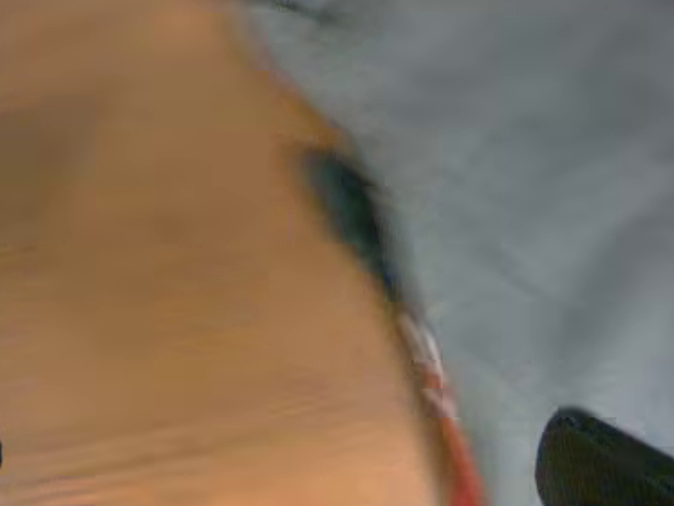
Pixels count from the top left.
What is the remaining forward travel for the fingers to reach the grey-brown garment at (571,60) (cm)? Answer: 25.9 centimetres or so.
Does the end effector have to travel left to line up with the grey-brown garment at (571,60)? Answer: No
